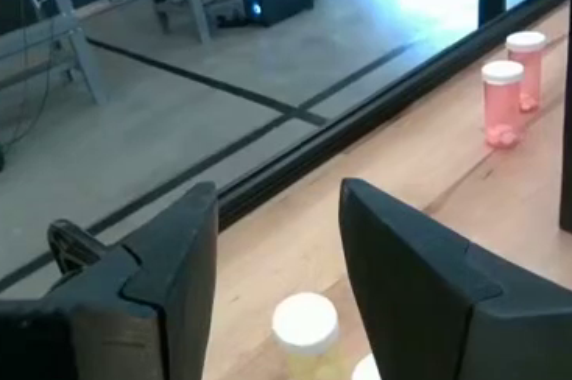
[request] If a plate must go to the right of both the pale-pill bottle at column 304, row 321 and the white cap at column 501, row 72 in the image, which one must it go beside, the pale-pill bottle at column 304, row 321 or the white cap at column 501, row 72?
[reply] the white cap
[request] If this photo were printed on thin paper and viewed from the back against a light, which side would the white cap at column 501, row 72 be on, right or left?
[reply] left
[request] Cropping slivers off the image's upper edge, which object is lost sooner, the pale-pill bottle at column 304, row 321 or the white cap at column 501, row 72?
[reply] the white cap
